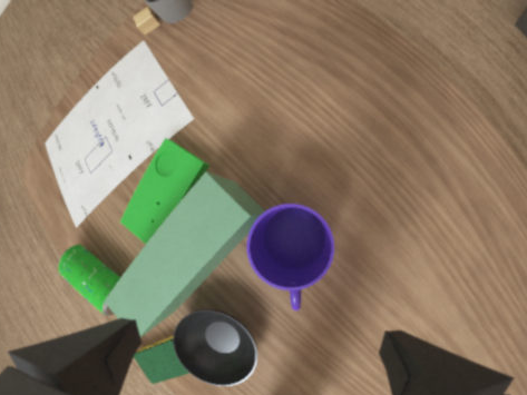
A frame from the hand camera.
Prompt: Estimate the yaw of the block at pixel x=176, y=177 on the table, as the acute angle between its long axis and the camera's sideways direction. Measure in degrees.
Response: 57

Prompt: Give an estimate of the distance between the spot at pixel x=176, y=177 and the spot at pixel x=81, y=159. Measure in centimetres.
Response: 22.7

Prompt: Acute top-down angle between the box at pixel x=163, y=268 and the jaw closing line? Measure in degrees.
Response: 48

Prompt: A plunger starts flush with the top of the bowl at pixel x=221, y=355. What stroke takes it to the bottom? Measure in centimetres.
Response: 4.3

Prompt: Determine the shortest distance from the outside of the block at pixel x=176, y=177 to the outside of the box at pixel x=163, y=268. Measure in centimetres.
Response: 1.7

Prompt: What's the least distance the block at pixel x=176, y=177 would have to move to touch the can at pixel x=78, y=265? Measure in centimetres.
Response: 7.7

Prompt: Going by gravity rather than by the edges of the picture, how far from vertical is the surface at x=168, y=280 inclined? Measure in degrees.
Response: 90

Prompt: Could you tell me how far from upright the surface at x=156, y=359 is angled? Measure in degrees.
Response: 90

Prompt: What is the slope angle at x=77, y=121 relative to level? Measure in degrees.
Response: 0

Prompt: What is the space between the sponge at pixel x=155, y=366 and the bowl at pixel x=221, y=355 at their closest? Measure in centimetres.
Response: 1.2

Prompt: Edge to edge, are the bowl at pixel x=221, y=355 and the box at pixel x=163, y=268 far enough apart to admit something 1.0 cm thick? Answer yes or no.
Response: yes

